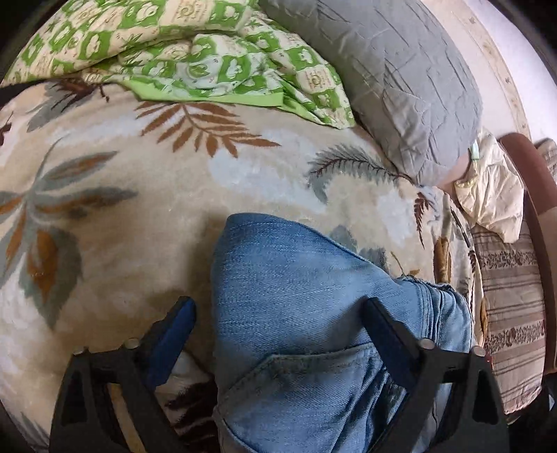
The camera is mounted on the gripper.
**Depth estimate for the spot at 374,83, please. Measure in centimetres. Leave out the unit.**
22.4

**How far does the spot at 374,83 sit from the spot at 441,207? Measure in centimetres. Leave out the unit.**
36.6

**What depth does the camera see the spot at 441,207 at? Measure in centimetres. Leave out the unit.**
42.1

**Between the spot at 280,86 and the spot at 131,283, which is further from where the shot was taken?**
spot at 280,86

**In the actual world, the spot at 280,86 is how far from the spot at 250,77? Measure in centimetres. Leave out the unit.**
4.4

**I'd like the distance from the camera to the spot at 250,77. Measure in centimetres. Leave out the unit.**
20.0

